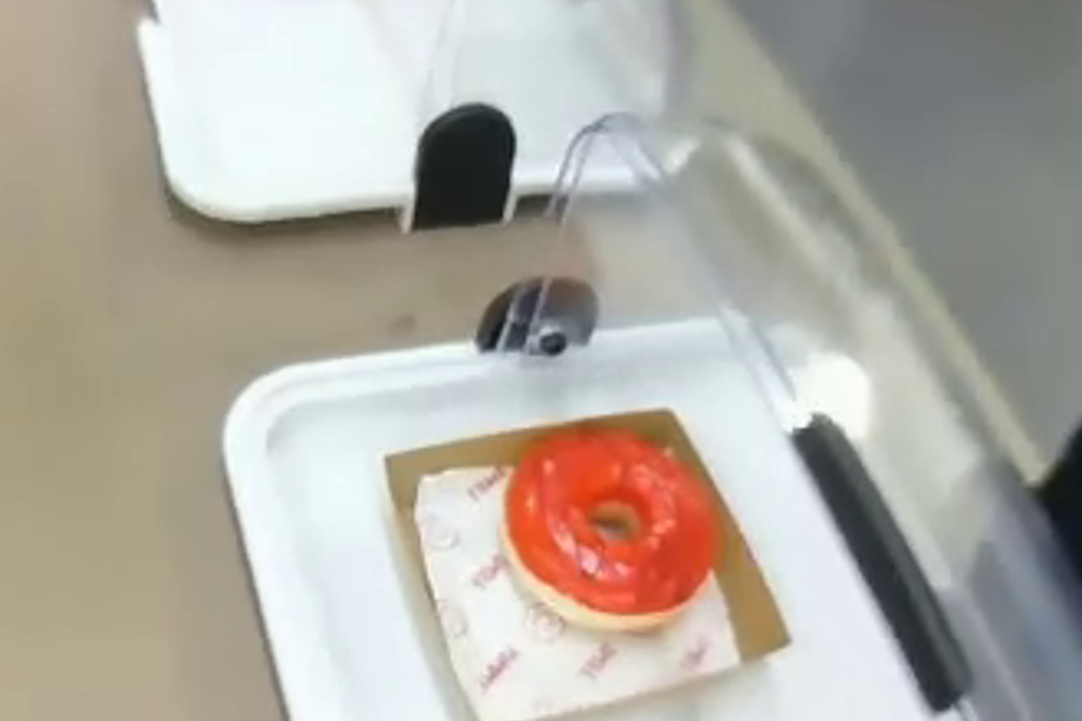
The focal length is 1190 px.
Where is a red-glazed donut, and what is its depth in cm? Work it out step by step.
Position in the image: (610, 525)
Edges: (510, 480), (704, 578)
Size in pixels = √((704 − 510)² + (578 − 480)²) = 217 px
Physical size ≈ 9.2 cm
Distance = focal length × physical size ÷ size in pixels = 1190 × 9.2 ÷ 217 = 50.5 cm
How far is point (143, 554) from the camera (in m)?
0.51
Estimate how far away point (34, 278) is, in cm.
59.1
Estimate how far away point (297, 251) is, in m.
0.62
